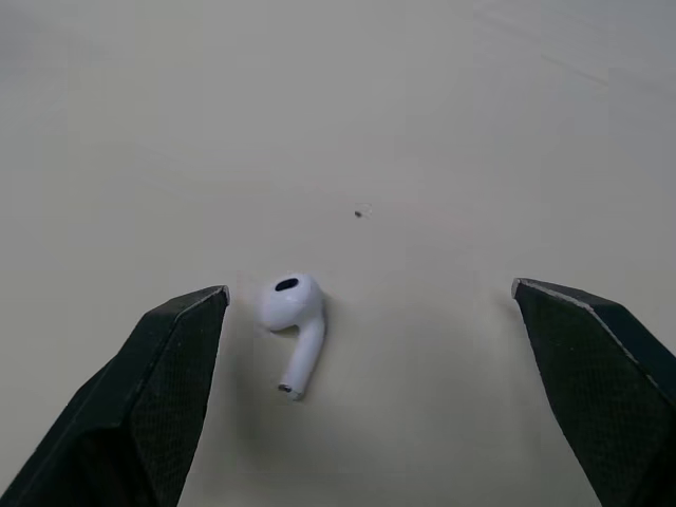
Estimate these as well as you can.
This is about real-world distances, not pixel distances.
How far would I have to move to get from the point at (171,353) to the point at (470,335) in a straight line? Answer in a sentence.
Between the point at (171,353) and the point at (470,335), the distance is 3.1 inches.
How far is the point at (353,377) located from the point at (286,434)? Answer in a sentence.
The actual distance between the point at (353,377) and the point at (286,434) is close to 0.9 inches.
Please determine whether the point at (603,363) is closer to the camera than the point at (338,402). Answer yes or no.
Yes.
